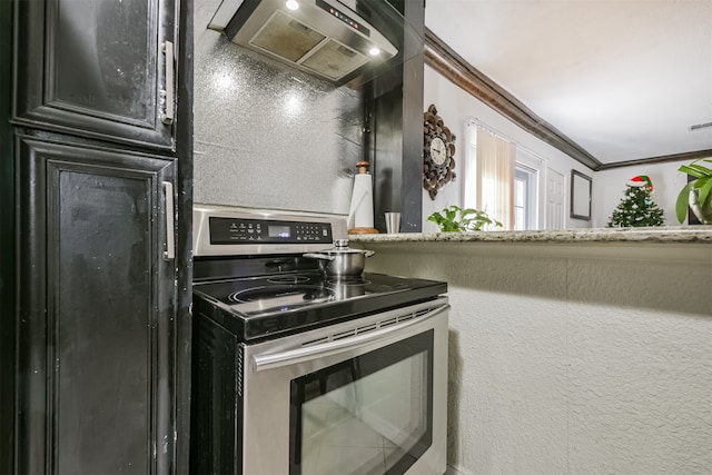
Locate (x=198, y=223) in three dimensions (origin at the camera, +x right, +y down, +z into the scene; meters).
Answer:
(-0.50, -0.05, 0.99)

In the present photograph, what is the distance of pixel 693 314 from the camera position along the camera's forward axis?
73 centimetres

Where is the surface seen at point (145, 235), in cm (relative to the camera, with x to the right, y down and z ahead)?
(-42, 0, 62)

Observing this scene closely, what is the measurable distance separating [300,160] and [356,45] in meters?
0.52

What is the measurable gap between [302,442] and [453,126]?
220cm

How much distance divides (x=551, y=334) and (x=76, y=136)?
125 centimetres

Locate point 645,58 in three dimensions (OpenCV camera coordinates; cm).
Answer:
(202, -125, 216)

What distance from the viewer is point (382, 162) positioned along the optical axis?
5.28 feet

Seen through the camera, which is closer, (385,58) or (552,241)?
(552,241)

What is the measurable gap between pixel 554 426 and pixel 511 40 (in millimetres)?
2139

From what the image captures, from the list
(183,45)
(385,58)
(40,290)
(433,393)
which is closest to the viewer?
(40,290)

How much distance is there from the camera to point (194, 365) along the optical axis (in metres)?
0.73

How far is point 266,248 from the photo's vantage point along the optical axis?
111 cm

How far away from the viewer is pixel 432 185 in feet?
6.52

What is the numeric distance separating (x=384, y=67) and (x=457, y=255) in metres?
0.92

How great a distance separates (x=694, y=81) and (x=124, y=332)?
12.9 ft

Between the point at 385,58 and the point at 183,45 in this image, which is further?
the point at 385,58

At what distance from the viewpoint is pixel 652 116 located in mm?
3137

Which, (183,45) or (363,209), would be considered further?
(363,209)

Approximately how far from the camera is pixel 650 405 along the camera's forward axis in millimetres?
781

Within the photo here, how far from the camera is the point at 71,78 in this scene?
541mm

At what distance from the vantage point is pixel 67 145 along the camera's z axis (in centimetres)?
54

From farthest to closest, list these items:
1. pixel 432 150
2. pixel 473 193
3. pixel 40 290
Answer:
pixel 473 193, pixel 432 150, pixel 40 290
